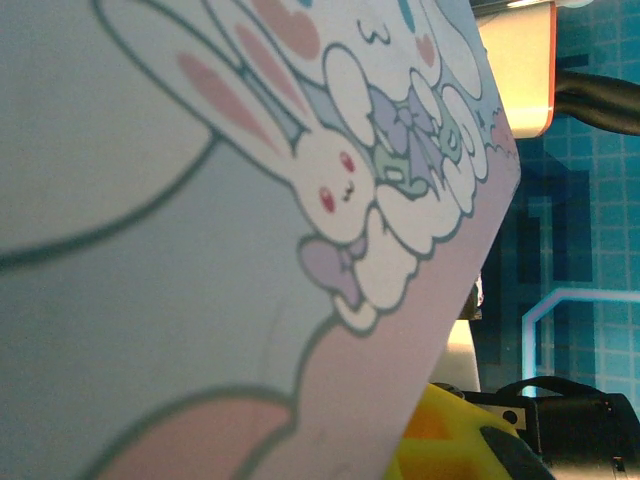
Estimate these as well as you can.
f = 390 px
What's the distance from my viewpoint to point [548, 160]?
625 millimetres.
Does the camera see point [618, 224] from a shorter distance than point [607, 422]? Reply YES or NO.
NO.
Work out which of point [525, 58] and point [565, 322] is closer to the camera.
Point [525, 58].
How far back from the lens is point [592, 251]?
584 millimetres.
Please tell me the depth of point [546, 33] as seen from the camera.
397 millimetres.
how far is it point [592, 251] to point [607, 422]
468 millimetres.
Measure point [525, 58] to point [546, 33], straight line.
29 millimetres.
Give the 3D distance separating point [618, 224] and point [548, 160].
139 millimetres.
